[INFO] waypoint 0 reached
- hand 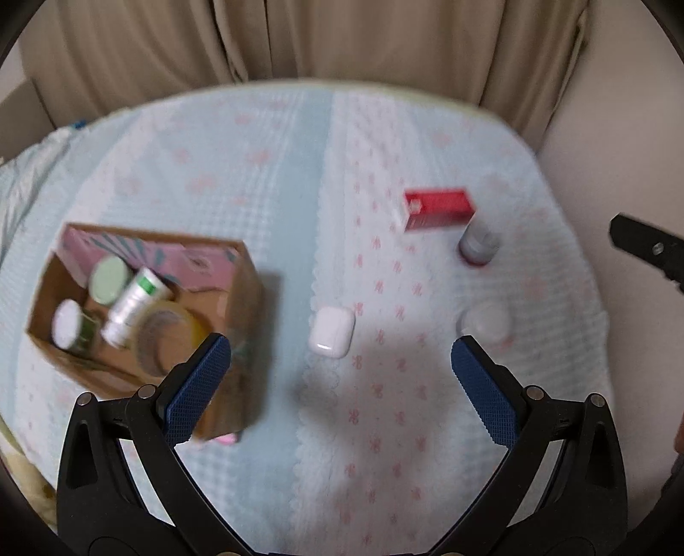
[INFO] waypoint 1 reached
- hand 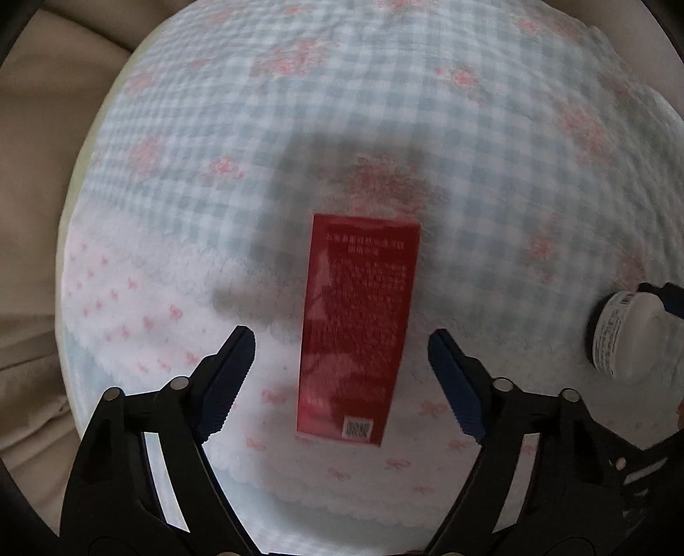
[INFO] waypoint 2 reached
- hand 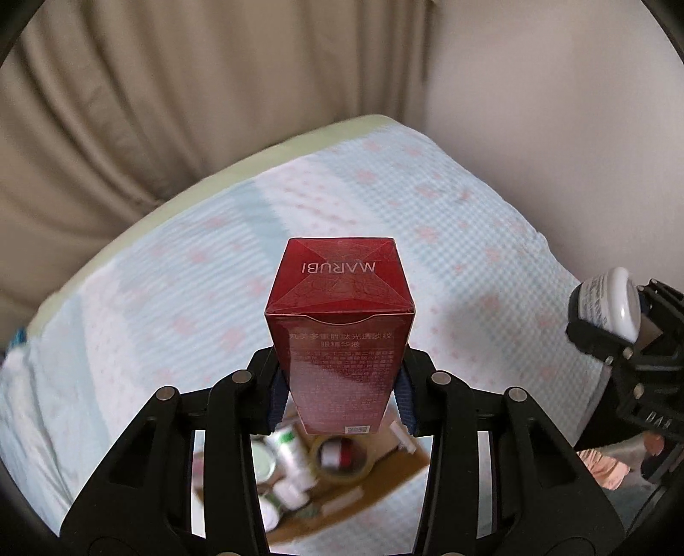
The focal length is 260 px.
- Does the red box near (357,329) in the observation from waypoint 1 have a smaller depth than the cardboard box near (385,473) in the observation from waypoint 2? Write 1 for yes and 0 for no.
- 1
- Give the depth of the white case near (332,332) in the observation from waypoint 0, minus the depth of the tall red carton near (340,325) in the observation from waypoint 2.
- 15.9 centimetres
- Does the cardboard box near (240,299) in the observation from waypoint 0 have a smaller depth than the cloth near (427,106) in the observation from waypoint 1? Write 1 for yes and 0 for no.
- 0
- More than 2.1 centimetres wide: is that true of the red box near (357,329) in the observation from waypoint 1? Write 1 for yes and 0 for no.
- 1
